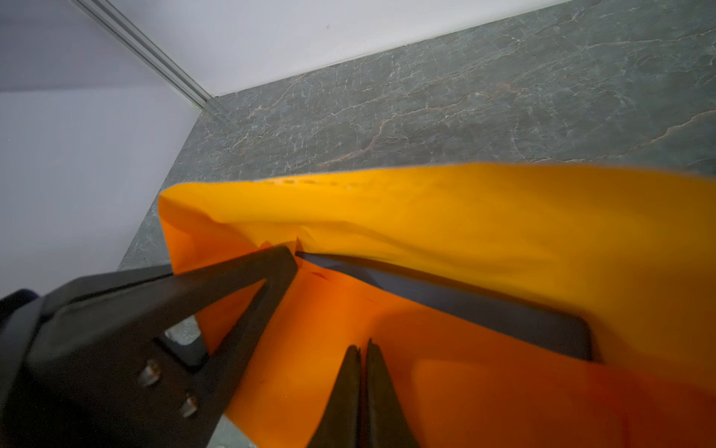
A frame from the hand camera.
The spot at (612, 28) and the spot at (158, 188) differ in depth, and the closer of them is the spot at (612, 28).
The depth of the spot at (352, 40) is 415 millimeters.
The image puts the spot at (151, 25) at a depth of 490 millimeters.
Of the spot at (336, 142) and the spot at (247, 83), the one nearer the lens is the spot at (336, 142).
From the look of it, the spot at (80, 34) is 453 millimeters from the camera.
